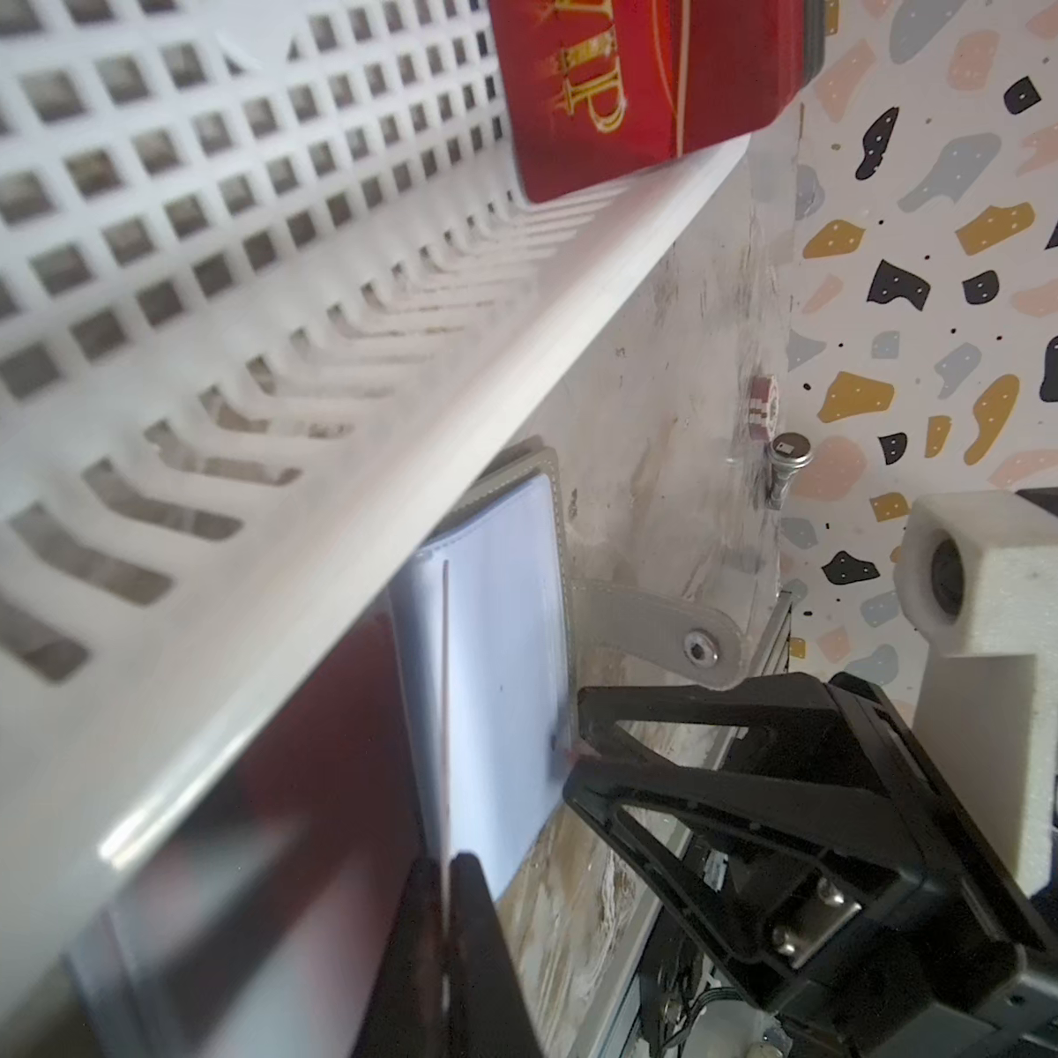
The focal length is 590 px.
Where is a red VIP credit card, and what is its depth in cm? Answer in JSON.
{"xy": [638, 82], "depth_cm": 12.2}
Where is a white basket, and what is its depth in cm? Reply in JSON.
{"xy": [62, 387], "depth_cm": 7.3}
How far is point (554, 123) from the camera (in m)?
0.132
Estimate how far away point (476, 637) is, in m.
0.140
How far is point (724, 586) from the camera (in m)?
0.369
